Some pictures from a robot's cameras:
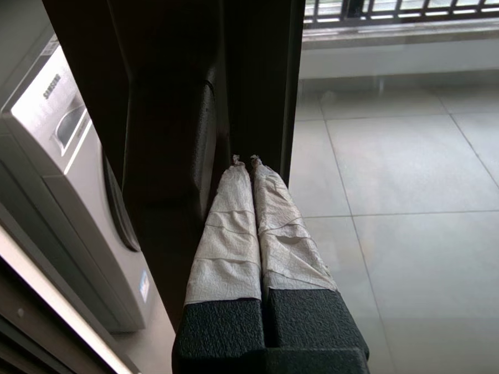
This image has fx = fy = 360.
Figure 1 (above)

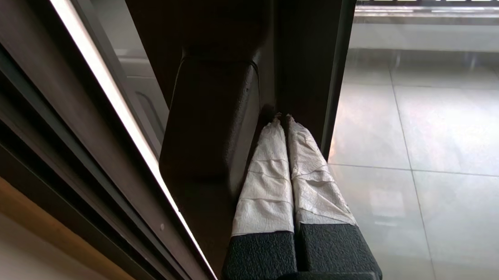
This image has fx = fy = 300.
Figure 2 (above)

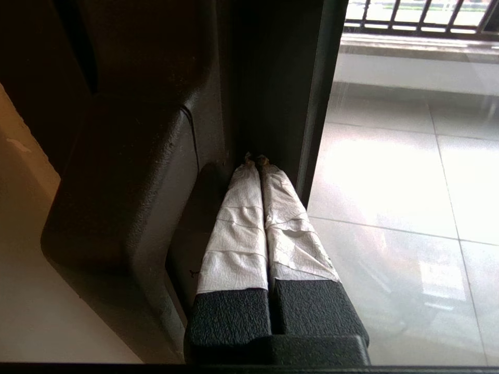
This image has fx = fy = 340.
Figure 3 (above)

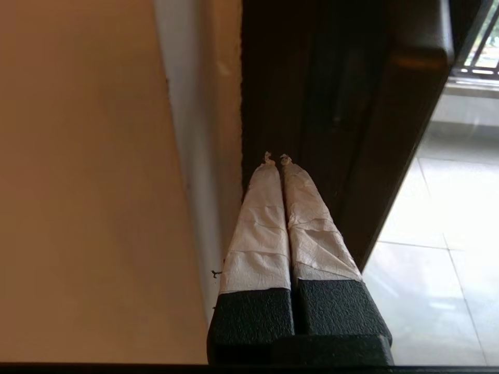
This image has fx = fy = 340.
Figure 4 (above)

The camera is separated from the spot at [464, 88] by 1.80 m.
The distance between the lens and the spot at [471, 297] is 1.22 m.
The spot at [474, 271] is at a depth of 1.30 m.
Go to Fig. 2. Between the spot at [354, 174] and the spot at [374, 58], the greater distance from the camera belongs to the spot at [374, 58].
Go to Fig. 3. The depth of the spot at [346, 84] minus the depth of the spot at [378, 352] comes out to 0.82 m.
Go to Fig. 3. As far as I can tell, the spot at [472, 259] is 1.25 m from the camera.
